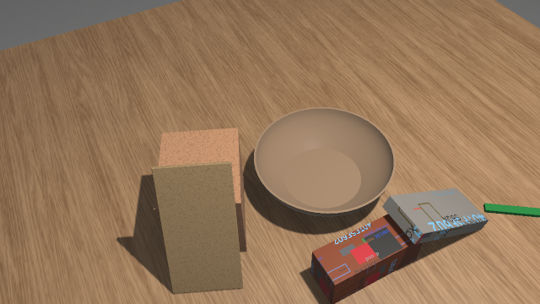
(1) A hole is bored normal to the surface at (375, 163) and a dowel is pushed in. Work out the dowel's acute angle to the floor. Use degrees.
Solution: 45°
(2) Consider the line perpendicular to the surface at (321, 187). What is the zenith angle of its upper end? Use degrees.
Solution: 0°
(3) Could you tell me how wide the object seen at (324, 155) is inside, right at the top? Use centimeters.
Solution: 16.0 centimetres
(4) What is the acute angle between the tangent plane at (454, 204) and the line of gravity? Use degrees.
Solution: 63°
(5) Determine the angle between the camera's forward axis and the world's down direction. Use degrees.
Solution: 42°
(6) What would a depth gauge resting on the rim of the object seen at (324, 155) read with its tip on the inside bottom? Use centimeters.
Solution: 4.0 centimetres
